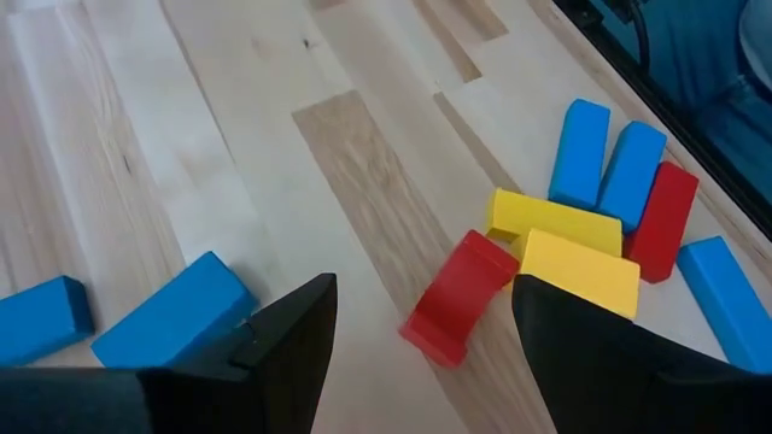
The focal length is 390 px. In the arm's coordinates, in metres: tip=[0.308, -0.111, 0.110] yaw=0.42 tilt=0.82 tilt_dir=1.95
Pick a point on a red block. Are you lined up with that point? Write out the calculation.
Red block: at (480, 267)
Spot straight below the gripper: (404, 342)
Gap right in the picture ~ 0.039 m
Gap up in the picture ~ 0.035 m
Picture right, in the arm's axes = (cos(yaw), sin(yaw)) = (cos(0.42), sin(0.42)) = (0.913, 0.408)
Picture up, in the arm's axes = (-sin(yaw), cos(yaw)) = (-0.408, 0.913)
Move = gap right * picture right + gap up * picture up = 0.039 * (0.913, 0.408) + 0.035 * (-0.408, 0.913) = (0.021, 0.048) m
Target = tip + move = (0.308, -0.111) + (0.021, 0.048) = (0.329, -0.063) m
Length of the move = sqrt(0.021**2 + 0.048**2) = 0.052 m
Lined up (within 0.02 m)? 0.052 >= 0.02, so no
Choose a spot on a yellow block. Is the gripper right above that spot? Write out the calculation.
Yellow block: at (521, 212)
Spot straight below the gripper: (404, 342)
Gap right in the picture ~ 0.067 m
Gap up in the picture ~ 0.070 m
Picture right, in the arm's axes = (cos(yaw), sin(yaw)) = (cos(0.42), sin(0.42)) = (0.913, 0.408)
Picture up, in the arm's axes = (-sin(yaw), cos(yaw)) = (-0.408, 0.913)
Move = gap right * picture right + gap up * picture up = 0.067 * (0.913, 0.408) + 0.070 * (-0.408, 0.913) = (0.033, 0.091) m
Target = tip + move = (0.308, -0.111) + (0.033, 0.091) = (0.341, -0.020) m
Length of the move = sqrt(0.033**2 + 0.091**2) = 0.097 m
Lined up (within 0.02 m)? 0.097 >= 0.02, so no
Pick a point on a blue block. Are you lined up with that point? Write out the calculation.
Blue block: at (725, 294)
Spot straight below the gripper: (404, 342)
Gap right in the picture ~ 0.178 m
Gap up in the picture ~ 0.027 m
Picture right, in the arm's axes = (cos(yaw), sin(yaw)) = (cos(0.42), sin(0.42)) = (0.913, 0.408)
Picture up, in the arm's axes = (-sin(yaw), cos(yaw)) = (-0.408, 0.913)
Move = gap right * picture right + gap up * picture up = 0.178 * (0.913, 0.408) + 0.027 * (-0.408, 0.913) = (0.151, 0.097) m
Target = tip + move = (0.308, -0.111) + (0.151, 0.097) = (0.459, -0.014) m
Length of the move = sqrt(0.151**2 + 0.097**2) = 0.179 m
Lined up (within 0.02 m)? 0.179 >= 0.02, so no
